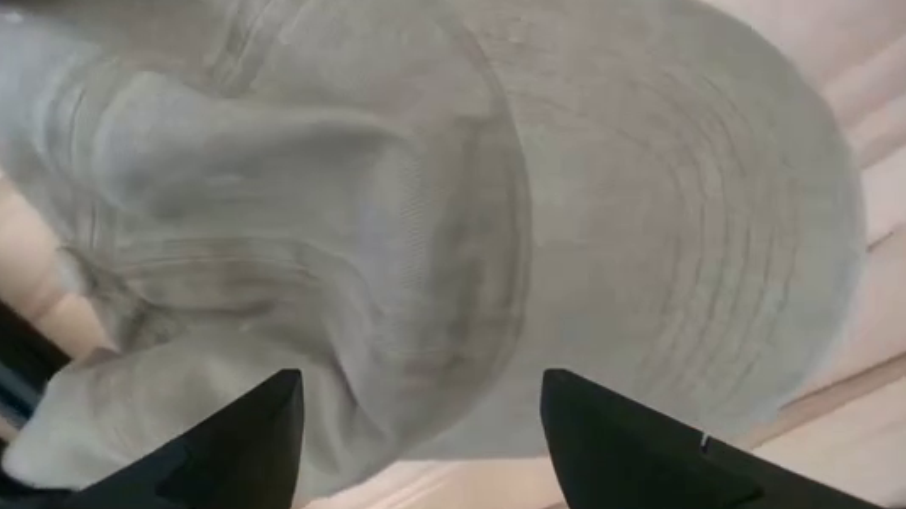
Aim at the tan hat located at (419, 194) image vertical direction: Up.
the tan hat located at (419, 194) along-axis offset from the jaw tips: 0.7 centimeters.
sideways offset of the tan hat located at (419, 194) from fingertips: Left by 0.2 centimeters.
